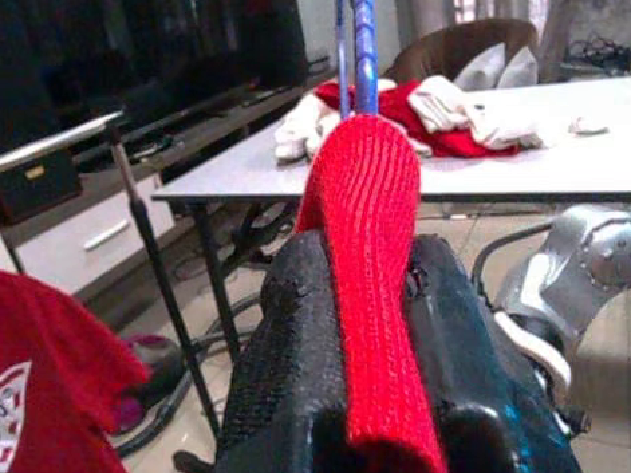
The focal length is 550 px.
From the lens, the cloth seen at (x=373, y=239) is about 2.8in away.
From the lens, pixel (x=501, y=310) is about 15.2in away.
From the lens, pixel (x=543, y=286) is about 15.1in away.
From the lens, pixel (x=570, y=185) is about 30.5in away.
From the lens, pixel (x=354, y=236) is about 2.8in away.
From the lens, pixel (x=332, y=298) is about 2.7in away.
